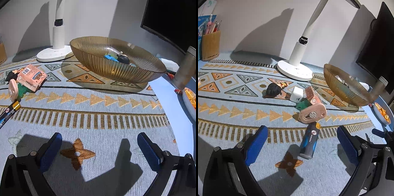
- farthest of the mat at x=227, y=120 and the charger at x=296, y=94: the charger
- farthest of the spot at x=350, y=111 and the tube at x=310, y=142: the spot at x=350, y=111
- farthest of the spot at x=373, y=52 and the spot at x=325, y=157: the spot at x=373, y=52
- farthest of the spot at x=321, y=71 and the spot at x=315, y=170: the spot at x=321, y=71
